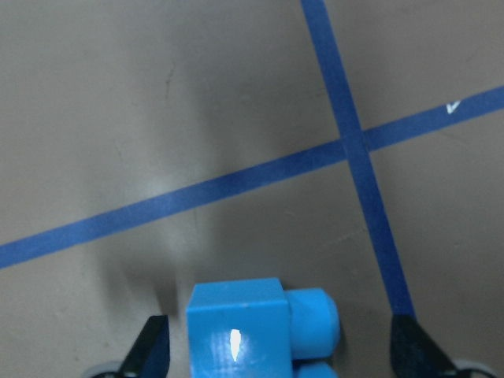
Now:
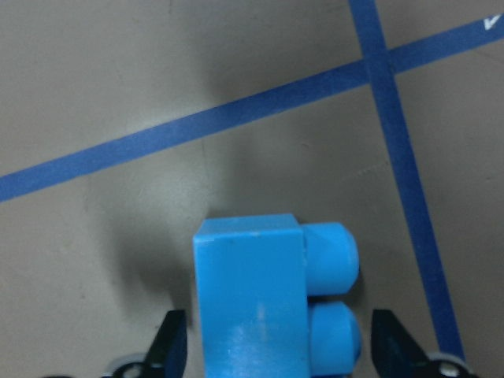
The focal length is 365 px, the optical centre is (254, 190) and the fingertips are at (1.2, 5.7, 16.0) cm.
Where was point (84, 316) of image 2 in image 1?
out of view
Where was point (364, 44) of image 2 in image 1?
[341, 126]
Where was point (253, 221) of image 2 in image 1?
[242, 288]
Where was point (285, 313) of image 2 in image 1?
[272, 376]
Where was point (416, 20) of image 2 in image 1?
[387, 106]
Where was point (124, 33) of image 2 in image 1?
[123, 115]
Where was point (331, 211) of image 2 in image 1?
[314, 274]
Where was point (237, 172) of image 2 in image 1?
[227, 240]
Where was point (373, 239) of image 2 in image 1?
[353, 300]
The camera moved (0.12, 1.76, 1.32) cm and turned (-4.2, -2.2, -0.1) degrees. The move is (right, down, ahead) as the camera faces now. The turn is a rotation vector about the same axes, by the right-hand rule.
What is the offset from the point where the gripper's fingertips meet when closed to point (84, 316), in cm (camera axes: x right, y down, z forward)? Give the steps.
Match in image 1: out of view, so can't triangulate
Depth by eye: about 16.0 cm
Right of the camera = (x - centre x) * depth / focal length = (84 - 254) * 16.0 / 365 = -7.5 cm
Down from the camera = (y - centre y) * depth / focal length = (316 - 190) * 16.0 / 365 = 5.5 cm
Offset = (right, down, depth) - fingertips = (-7.5, 5.5, 16.0) - (1.2, 5.7, 16.0) = (-8.7, -0.2, 0.0) cm
If I closed now, would that point be between the fingertips? no
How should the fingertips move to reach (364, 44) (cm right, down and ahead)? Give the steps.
Match in image 1: (341, 126)
Lens distortion: small
With the camera's turn undone = (341, 126) rotated by (4.2, 2.2, 0.1) degrees = (358, 97)
Shift in y = 97 - 44 = 53 px
Pixels from centre = 97 - 190 = -93 px
Depth = (focal length * move down - pixels from centre * move ahead) / shift = (365 * 1.76 - (-93) * 1.32) / 53 = (642.4 - (-122.76)) / 53 = 765.16 / 53 = 14.4 cm
Right of the camera = (x - centre x) * depth / focal length = (364 - 254) * 14.4 / 365 = 4.3 cm
Down from the camera = (y - centre y) * depth / focal length = (44 - 190) * 14.4 / 365 = -5.8 cm
Offset = (right, down, depth) - fingertips = (4.3, -5.8, 14.4) - (1.2, 5.7, 16.0) = (3.1, -11.5, -1.6) cm
If I closed now, would that point be between the fingertips? no
